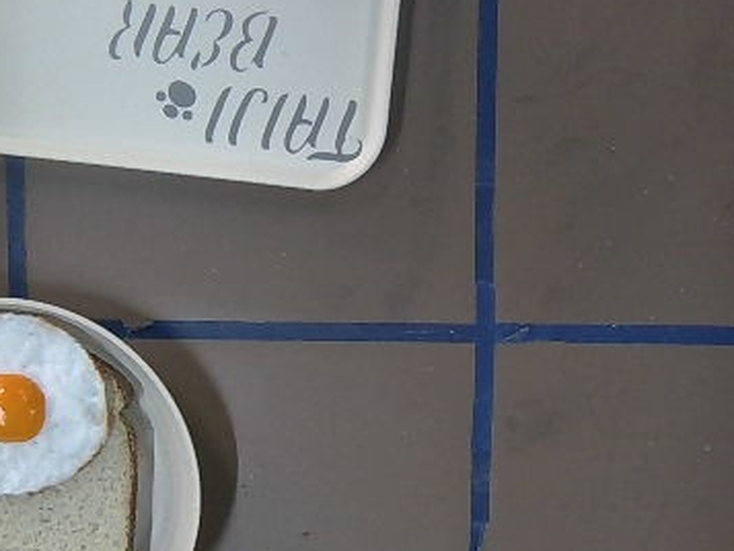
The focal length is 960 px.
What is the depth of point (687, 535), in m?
0.51
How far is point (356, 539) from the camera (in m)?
0.51
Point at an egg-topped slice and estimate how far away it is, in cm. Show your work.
Position in the image: (19, 410)
Opposite edges: (17, 315), (17, 492)
Apparent span = 492 - 315 = 177 px
Real span: about 9.0 cm
Distance = focal length * real span / apparent span = 960 * 9.0 / 177 = 48.8 cm
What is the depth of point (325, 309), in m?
0.50
